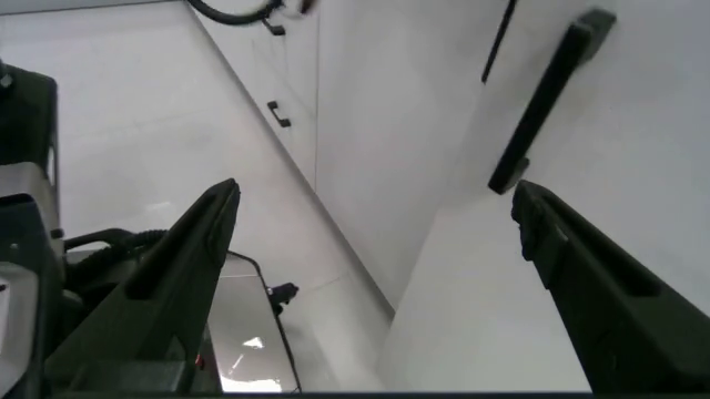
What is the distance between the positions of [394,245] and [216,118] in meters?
0.85

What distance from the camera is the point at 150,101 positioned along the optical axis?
125.5cm

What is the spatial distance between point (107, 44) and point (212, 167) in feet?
3.21

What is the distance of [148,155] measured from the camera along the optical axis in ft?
3.54

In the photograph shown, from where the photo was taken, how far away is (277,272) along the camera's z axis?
83.3 centimetres

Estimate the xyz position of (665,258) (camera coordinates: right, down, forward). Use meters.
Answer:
(0.204, 0.037, 0.233)

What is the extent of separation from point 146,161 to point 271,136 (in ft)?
1.21

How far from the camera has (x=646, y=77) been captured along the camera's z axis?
21.2cm

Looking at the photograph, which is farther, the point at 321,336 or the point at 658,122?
the point at 321,336

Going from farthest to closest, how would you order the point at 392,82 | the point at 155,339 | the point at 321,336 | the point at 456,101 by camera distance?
the point at 321,336 → the point at 392,82 → the point at 456,101 → the point at 155,339

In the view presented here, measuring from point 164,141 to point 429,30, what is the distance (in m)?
0.99

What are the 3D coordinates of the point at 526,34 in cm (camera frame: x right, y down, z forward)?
(13.3, -12.8, 27.3)

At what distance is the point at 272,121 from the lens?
40.42 inches

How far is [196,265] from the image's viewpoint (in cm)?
8.8

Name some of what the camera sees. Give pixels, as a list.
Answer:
- handle (545, 100)

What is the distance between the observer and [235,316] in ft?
1.75

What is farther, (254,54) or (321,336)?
(254,54)

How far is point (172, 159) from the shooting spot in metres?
1.06
